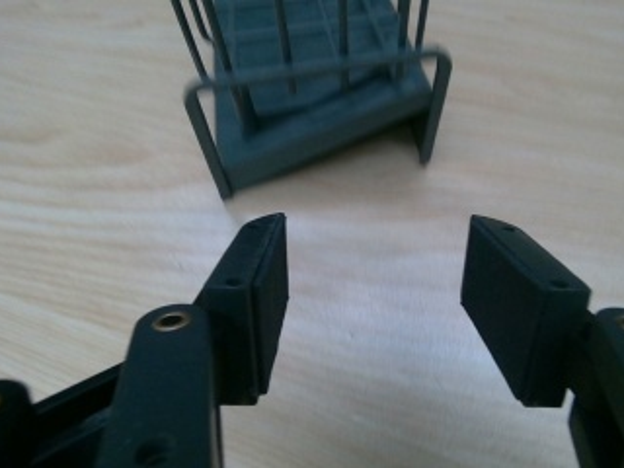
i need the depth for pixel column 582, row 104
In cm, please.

20.3 cm.

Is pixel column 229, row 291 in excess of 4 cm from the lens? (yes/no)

Yes.

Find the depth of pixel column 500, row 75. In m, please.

0.220 m.

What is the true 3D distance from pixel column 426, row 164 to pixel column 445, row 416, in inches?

4.2 in.

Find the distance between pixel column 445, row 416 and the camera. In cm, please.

13.4 cm.

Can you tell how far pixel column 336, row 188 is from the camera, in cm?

18.8 cm.

